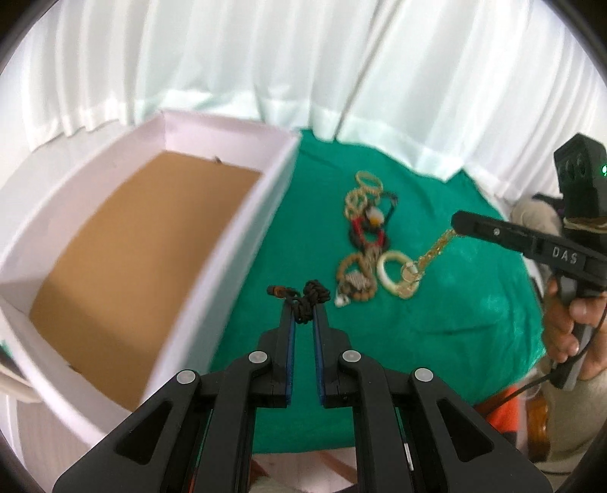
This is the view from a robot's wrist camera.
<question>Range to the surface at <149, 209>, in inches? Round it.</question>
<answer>roughly 12in</answer>
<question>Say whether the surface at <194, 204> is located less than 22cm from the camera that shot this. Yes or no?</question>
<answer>no</answer>
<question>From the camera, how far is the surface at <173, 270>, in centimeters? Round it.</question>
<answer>roughly 26cm</answer>
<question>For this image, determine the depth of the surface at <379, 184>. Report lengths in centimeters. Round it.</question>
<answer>roughly 51cm</answer>
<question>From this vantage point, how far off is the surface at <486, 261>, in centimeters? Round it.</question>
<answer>roughly 43cm</answer>
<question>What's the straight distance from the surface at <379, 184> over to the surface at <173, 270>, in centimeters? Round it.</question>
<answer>roughly 46cm</answer>
